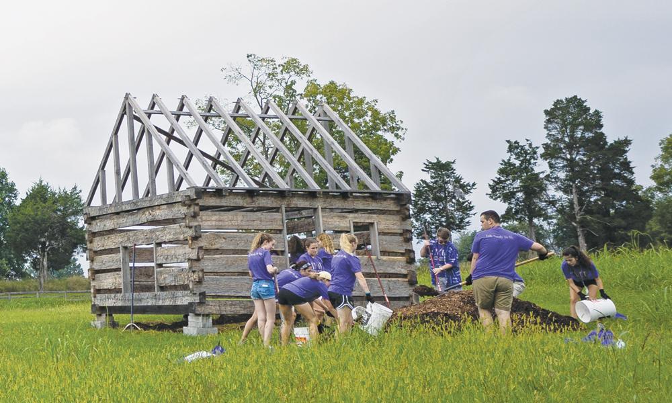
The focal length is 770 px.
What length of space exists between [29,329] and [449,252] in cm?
972

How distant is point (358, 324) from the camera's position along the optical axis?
385 inches

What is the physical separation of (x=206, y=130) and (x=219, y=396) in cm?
1095

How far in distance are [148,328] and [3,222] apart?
47860 mm

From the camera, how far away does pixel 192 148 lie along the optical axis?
51.7 ft

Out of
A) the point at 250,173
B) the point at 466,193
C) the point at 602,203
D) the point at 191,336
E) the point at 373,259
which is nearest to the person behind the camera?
the point at 191,336

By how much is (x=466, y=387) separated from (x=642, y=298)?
10.1 meters

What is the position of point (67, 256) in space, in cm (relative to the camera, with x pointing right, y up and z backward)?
(-1924, -392, -5531)

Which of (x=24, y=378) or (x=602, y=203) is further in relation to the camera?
(x=602, y=203)

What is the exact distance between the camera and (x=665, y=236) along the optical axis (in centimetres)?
4419

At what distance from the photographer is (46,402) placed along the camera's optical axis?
6.76 m

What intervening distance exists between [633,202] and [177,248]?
39.0 m

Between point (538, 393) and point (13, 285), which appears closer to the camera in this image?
point (538, 393)

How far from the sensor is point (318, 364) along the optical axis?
24.4ft

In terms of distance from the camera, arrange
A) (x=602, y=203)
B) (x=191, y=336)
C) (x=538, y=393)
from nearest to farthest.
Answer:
(x=538, y=393) → (x=191, y=336) → (x=602, y=203)

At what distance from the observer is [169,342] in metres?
12.8

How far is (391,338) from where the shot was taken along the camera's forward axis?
8.93 meters

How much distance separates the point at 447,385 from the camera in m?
6.30

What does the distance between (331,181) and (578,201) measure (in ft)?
115

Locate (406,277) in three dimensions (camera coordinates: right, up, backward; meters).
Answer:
(1.59, -1.69, -17.28)

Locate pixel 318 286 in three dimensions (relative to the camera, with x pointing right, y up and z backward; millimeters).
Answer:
(-231, -1104, -10023)

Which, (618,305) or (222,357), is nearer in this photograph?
(222,357)

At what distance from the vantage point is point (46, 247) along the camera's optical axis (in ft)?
175
